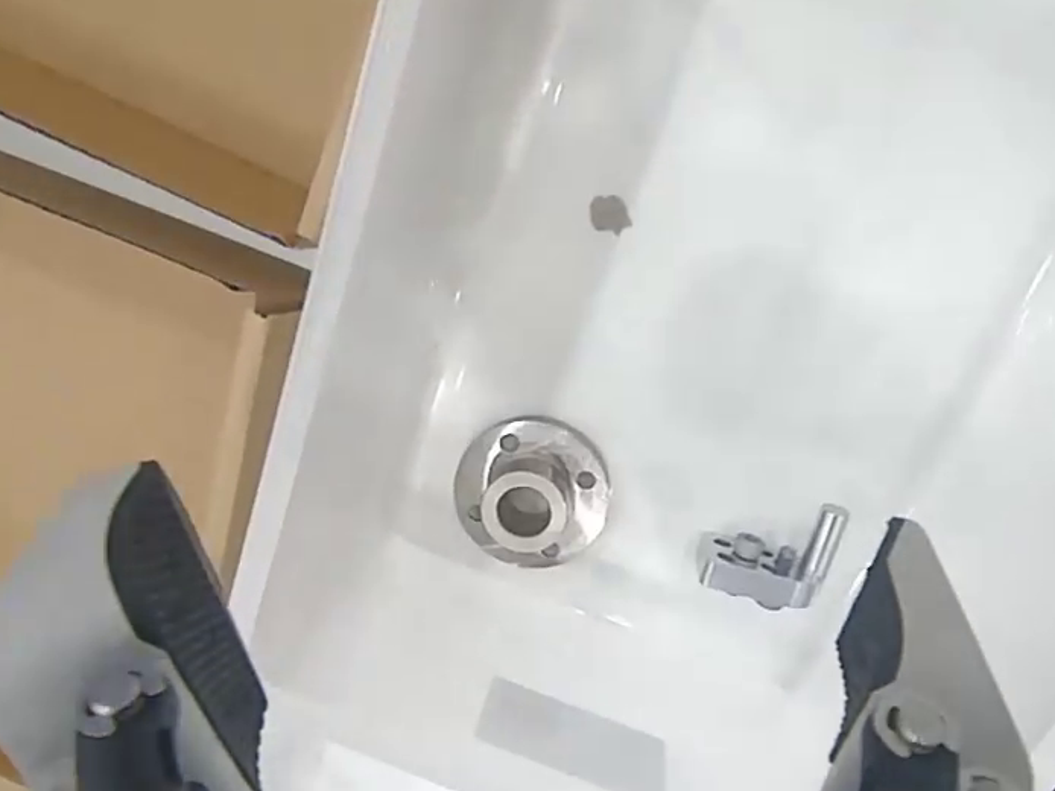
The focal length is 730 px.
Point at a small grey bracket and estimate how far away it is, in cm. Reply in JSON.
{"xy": [773, 563], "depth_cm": 26.2}
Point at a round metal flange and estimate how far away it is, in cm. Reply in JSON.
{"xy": [534, 492], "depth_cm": 26.2}
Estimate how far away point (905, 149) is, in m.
0.211
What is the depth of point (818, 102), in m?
0.211
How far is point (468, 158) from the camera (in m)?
0.228
